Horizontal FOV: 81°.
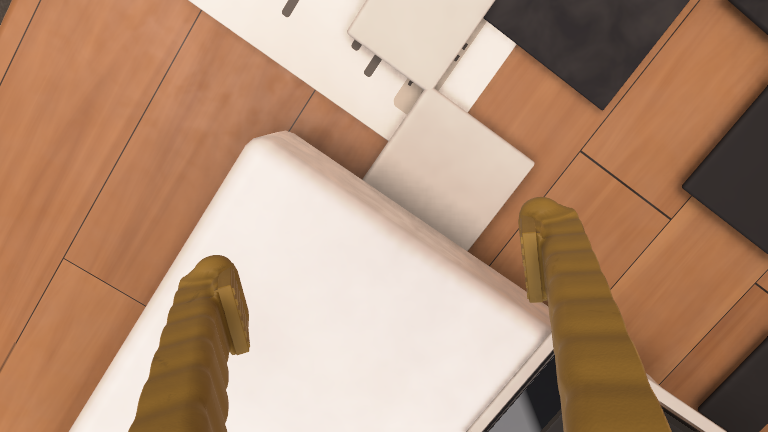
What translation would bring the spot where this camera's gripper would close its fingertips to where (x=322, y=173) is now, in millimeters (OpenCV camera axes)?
(-52, -62, 163)

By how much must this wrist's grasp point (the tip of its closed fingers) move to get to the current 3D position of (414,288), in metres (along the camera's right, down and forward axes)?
(0.029, 0.041, 0.172)

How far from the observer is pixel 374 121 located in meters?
0.493

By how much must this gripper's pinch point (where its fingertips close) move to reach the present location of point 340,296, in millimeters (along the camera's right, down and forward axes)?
(-38, 48, 173)

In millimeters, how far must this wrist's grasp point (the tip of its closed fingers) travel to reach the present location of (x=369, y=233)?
160

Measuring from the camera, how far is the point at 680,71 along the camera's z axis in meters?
0.487

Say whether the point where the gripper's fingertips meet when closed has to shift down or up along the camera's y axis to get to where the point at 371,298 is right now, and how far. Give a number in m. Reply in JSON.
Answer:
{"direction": "down", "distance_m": 0.050}

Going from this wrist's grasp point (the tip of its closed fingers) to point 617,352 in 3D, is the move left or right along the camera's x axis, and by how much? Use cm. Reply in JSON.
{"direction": "right", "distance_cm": 5.5}

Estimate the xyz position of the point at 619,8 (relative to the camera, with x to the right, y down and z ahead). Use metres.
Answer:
(0.243, -0.215, 0.466)

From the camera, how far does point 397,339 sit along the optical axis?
0.416 m

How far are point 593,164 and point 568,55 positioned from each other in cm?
12.4

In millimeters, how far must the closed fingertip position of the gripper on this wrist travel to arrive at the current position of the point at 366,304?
184

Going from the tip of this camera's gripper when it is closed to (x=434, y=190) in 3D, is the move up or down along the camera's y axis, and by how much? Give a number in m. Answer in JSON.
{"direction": "up", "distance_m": 0.053}

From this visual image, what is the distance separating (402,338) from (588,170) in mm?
288

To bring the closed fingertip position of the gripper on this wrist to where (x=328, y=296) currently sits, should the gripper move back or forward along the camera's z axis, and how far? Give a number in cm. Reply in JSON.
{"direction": "forward", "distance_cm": 17.3}

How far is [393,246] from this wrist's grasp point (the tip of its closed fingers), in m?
0.163

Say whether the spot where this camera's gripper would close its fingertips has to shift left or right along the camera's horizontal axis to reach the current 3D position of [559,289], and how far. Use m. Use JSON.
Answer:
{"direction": "right", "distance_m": 0.056}

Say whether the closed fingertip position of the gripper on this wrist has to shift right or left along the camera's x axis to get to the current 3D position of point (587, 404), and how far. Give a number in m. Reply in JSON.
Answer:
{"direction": "right", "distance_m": 0.042}

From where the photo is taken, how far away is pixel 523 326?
41.6cm

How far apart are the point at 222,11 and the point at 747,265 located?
0.666 m
